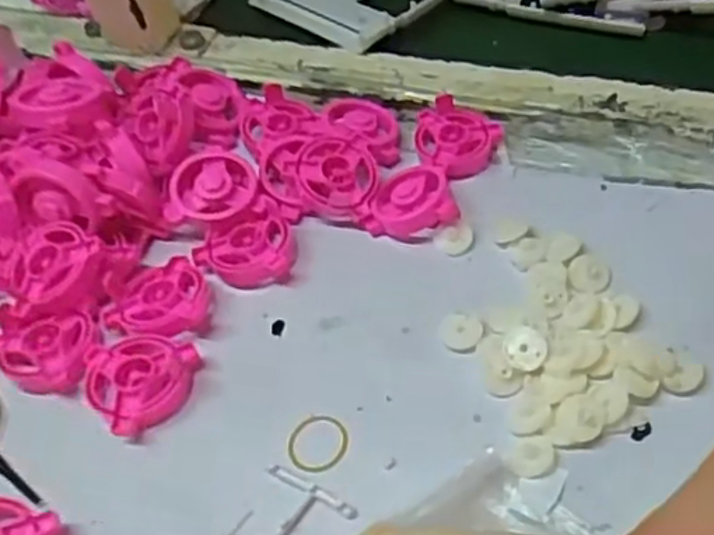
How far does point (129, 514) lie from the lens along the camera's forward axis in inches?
16.27

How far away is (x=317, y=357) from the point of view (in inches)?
17.51

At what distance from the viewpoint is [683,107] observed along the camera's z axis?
19.45 inches

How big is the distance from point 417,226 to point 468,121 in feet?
0.292

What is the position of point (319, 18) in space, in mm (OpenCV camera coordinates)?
(-21, -178, 613)

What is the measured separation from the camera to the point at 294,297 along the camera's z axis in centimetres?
47.5

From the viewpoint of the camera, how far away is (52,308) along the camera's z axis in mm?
472

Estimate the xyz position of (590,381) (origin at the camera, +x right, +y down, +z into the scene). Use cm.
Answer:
(11.7, 5.7, 39.3)

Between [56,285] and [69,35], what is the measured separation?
24.6cm

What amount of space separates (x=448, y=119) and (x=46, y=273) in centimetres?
24.3

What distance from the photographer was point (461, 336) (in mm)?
435

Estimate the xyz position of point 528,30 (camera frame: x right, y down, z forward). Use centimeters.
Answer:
(12.9, -17.5, 59.6)

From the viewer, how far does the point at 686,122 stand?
0.487 metres

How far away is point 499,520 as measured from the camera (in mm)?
363

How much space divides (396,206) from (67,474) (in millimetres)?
217

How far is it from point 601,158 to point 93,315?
1.008 feet

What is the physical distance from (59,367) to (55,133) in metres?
0.147

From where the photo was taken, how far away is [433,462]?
39.7 cm
